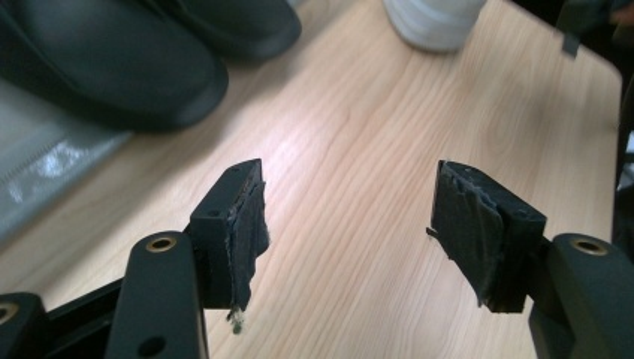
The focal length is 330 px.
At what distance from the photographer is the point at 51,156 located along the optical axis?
0.641ft

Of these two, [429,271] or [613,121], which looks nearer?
[429,271]

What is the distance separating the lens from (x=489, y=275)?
0.254 feet

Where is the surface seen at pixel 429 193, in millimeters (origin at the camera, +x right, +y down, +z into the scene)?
(91, 11, 261)

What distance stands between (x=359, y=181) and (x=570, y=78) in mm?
337

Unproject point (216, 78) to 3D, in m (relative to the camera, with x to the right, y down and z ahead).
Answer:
(-0.066, -0.066, 0.213)

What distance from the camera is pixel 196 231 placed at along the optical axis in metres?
0.07

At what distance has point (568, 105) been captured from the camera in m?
0.37

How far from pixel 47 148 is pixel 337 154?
0.623 ft

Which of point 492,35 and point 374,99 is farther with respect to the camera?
point 492,35

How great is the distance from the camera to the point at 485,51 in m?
0.37

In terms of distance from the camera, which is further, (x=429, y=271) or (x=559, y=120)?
(x=559, y=120)

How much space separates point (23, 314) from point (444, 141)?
0.29m

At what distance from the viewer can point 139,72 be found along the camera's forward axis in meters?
0.20

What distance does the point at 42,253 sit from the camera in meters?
0.18

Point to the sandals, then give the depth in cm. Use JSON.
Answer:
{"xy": [112, 60], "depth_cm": 19.9}

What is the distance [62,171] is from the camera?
193 millimetres

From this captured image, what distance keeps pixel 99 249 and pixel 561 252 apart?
0.21 m
